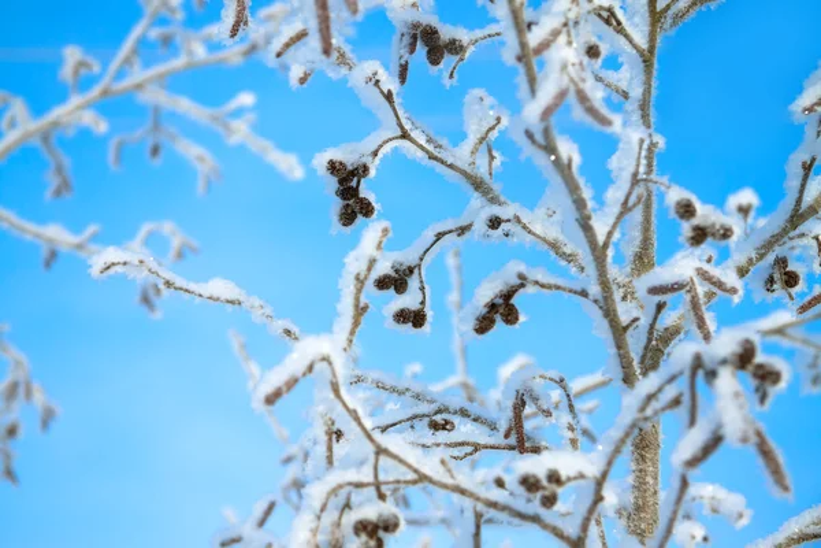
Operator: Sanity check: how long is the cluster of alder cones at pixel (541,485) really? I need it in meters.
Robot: It measures roughly 0.070 meters.
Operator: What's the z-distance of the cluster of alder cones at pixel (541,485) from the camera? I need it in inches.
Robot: It's roughly 29.9 inches from the lens.
